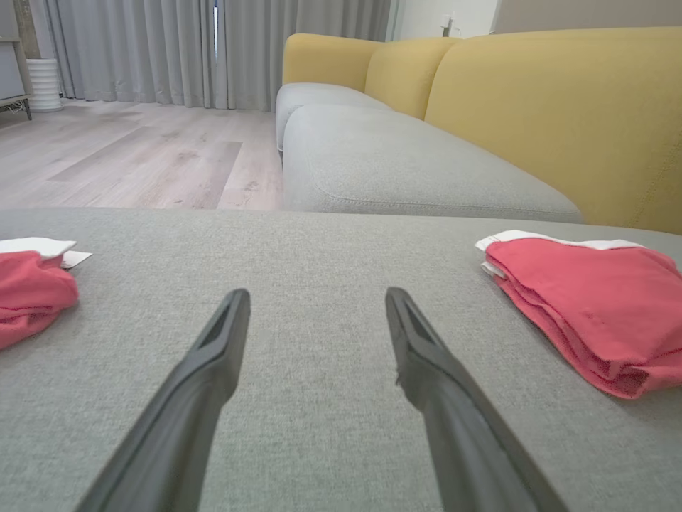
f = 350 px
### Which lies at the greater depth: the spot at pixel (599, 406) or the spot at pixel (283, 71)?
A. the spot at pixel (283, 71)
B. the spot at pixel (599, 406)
A. the spot at pixel (283, 71)

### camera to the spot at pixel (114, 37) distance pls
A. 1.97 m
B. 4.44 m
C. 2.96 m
C. 2.96 m

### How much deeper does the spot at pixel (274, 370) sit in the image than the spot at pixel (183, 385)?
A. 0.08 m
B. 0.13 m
B. 0.13 m

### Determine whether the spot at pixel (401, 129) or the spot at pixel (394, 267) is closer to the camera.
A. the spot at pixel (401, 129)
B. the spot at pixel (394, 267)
B. the spot at pixel (394, 267)

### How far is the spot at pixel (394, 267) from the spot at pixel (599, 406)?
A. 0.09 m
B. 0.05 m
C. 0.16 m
C. 0.16 m

